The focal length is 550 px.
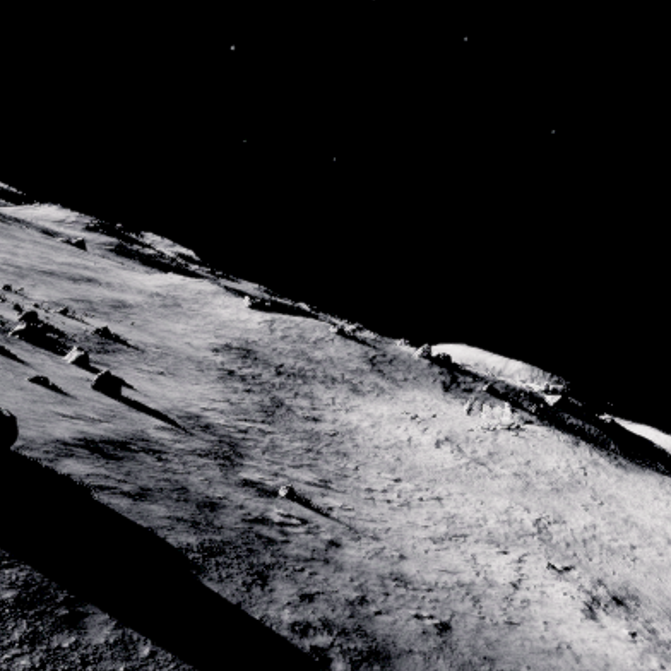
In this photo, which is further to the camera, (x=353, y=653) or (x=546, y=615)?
(x=546, y=615)

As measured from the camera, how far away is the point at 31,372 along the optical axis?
81.7ft

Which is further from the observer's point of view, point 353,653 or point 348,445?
point 348,445

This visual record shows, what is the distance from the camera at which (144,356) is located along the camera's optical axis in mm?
49272

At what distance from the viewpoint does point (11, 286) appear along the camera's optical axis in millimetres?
60673

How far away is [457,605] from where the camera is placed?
15290 mm

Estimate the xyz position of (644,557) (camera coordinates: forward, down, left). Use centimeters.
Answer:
(3112, 1311, -1807)

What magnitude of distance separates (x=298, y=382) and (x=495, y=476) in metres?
31.4

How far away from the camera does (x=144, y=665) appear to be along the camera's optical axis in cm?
689

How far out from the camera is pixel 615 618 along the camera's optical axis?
66.1ft

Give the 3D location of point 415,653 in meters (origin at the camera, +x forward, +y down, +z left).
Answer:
(10.97, 6.57, -1.65)

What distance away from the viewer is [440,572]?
18354 mm

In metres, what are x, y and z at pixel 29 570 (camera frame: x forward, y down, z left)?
(7.75, 3.38, 4.31)

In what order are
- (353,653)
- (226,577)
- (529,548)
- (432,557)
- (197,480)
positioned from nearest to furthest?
(353,653)
(226,577)
(197,480)
(432,557)
(529,548)

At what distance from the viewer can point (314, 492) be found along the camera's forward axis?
23.6m

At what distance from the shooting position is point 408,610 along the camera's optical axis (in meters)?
13.2

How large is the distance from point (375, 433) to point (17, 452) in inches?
1629

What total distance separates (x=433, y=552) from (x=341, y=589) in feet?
31.9

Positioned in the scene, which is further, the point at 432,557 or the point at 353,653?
the point at 432,557

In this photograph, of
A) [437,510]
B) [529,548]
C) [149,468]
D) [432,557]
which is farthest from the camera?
[437,510]

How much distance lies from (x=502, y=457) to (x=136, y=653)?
49606 millimetres

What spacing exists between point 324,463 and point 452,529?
9.67 m

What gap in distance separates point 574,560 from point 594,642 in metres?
12.5
